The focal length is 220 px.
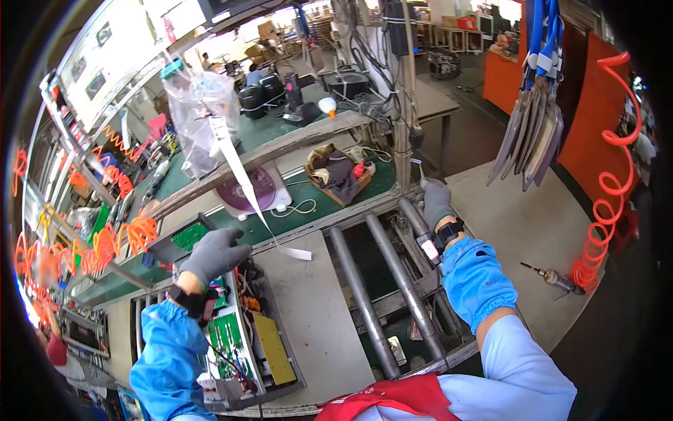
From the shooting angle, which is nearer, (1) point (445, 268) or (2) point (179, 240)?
(1) point (445, 268)

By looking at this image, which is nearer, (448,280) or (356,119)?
(448,280)

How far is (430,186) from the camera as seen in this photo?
1.451 ft

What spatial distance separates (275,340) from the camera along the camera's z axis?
0.542 meters

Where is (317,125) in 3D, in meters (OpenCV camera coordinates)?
(-0.058, -0.215, 0.549)

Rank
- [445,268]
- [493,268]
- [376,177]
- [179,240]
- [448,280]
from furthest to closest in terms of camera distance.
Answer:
[376,177], [179,240], [445,268], [448,280], [493,268]

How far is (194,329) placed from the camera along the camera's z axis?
208mm

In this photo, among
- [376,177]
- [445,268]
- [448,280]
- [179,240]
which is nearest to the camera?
[448,280]

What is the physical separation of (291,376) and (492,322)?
1.805 ft

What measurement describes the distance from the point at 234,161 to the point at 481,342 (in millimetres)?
582

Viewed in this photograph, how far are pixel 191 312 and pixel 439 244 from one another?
0.448 m

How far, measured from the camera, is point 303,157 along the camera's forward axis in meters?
1.145

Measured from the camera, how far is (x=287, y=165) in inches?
47.43

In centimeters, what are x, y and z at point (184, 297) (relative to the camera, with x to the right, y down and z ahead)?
(-21.2, 12.6, 22.0)

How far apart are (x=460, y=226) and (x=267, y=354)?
55.4 centimetres

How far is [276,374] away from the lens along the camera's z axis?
0.410 metres

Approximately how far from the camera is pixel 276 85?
0.610 meters

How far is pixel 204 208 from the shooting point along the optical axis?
3.477 ft

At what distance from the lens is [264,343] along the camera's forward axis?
0.470m

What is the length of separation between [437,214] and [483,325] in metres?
0.232

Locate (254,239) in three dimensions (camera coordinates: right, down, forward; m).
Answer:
(-0.354, 0.142, 0.858)

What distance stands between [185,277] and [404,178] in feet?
2.438
